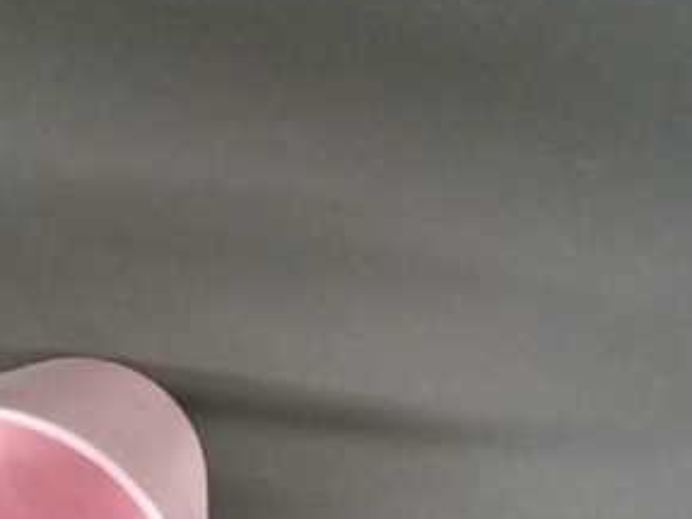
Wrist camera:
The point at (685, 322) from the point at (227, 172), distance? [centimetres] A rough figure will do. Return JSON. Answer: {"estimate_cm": 11}
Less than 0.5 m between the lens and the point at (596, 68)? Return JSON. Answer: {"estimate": true}
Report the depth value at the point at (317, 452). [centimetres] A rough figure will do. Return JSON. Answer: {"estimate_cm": 22}
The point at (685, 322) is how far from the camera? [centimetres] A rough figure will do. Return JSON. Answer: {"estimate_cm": 23}
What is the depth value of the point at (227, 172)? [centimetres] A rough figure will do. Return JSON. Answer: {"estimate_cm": 21}
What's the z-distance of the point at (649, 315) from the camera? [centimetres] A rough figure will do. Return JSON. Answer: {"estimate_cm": 23}
